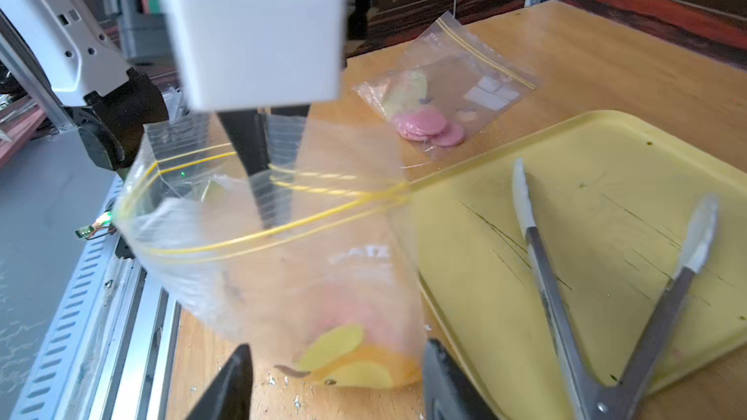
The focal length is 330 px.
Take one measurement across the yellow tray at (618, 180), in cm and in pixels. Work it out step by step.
Actual size ≈ 24.5 cm
Edges: (549, 128), (678, 378)
Apparent size = sqrt((678 - 549)^2 + (378 - 128)^2) = 281 px
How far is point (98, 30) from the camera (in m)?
0.326
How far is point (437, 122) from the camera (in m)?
0.429
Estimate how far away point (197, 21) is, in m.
0.063
